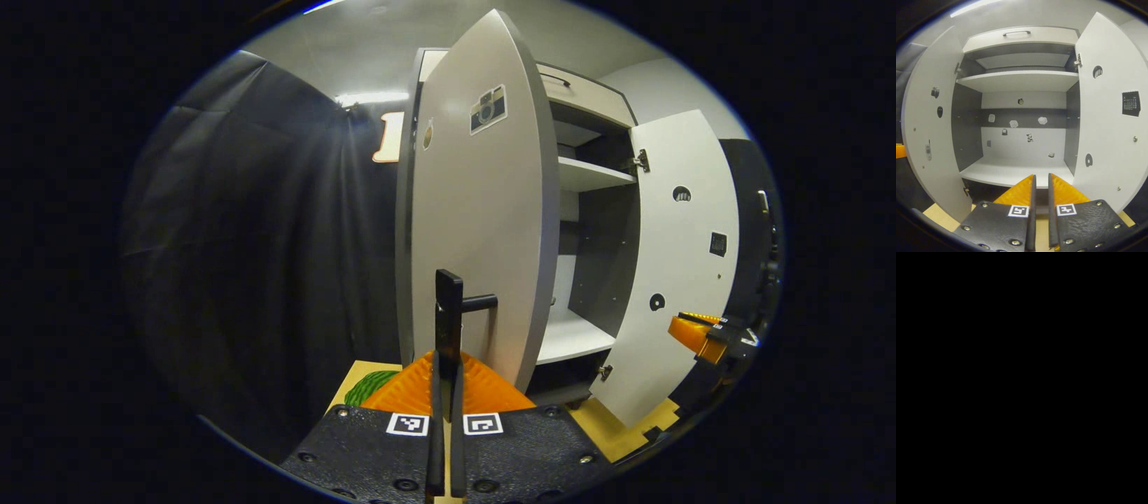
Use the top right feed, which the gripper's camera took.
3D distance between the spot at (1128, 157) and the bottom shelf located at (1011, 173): 474 millimeters
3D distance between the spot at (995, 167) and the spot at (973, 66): 605 millimeters
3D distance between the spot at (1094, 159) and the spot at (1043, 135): 409 millimeters
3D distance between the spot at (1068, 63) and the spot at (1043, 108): 311 millimeters
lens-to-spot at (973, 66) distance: 473 millimeters
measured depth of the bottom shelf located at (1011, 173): 478 millimeters
